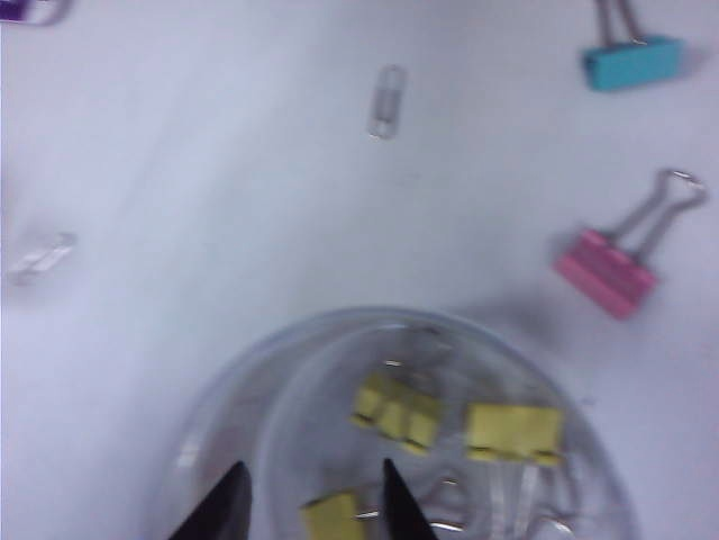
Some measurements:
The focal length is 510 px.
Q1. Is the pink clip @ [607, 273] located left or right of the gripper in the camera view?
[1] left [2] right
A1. [2]

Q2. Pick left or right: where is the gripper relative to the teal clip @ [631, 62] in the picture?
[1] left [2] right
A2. [1]

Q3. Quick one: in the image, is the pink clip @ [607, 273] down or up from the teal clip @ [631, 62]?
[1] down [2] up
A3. [1]

